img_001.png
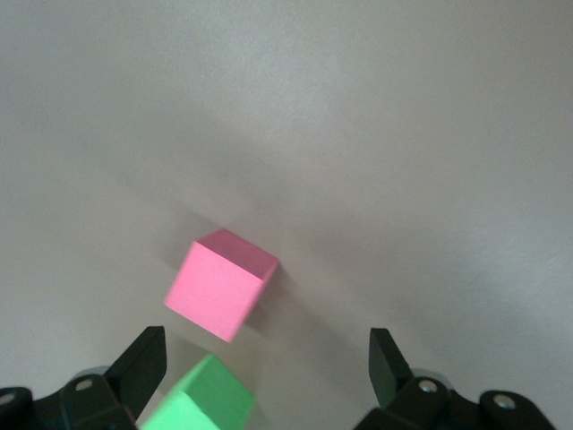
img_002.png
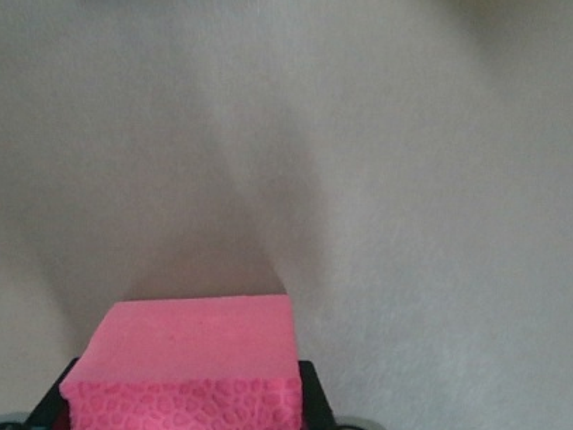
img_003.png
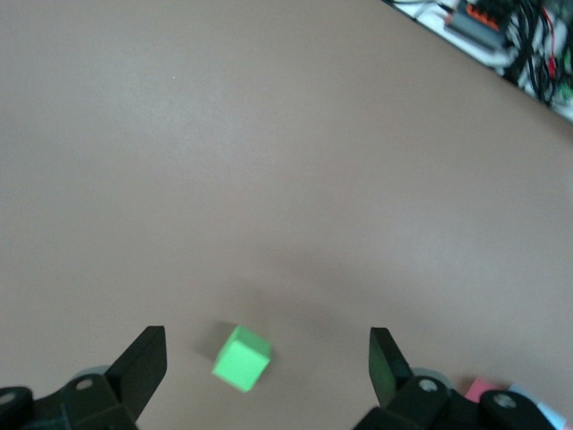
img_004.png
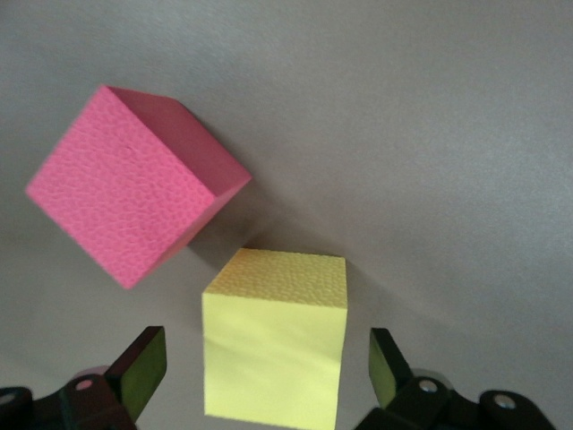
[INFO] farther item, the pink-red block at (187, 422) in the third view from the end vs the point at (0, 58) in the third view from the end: point at (0, 58) in the third view from the end
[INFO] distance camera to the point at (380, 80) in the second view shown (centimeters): 17.8
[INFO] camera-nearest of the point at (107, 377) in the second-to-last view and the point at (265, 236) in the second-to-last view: point at (107, 377) in the second-to-last view
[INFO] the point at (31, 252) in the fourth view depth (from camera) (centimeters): 22.1
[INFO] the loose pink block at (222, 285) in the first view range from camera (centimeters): 26.0
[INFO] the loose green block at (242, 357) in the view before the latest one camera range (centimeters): 51.8
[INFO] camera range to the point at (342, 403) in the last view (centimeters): 21.7
